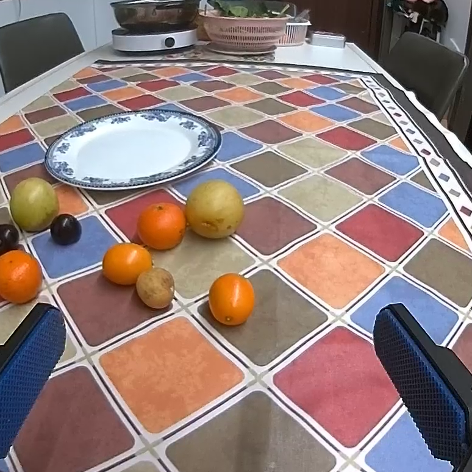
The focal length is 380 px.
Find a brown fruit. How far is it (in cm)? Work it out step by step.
Position in the image: (155, 288)
Endpoints: (155, 267), (155, 309)
Apparent size = 309 − 267 = 42 px
Actual size ≈ 2.9 cm
Depth = focal length × actual size / apparent size = 380 × 2.9 / 42 = 26.2 cm
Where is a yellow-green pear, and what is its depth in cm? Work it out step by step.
Position in the image: (214, 208)
Endpoints: (201, 236), (228, 182)
Apparent size = √((228 − 201)² + (236 − 182)²) = 60 px
Actual size ≈ 4.9 cm
Depth = focal length × actual size / apparent size = 380 × 4.9 / 60 = 31.0 cm
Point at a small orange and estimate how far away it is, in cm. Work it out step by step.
Position in the image: (230, 298)
Endpoints: (231, 273), (231, 327)
Apparent size = 327 − 273 = 54 px
Actual size ≈ 3.5 cm
Depth = focal length × actual size / apparent size = 380 × 3.5 / 54 = 24.6 cm
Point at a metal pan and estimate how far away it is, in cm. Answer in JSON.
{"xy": [156, 13], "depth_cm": 89.0}
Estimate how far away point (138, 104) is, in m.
0.611
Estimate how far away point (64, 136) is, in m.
0.476
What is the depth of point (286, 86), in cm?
70.4
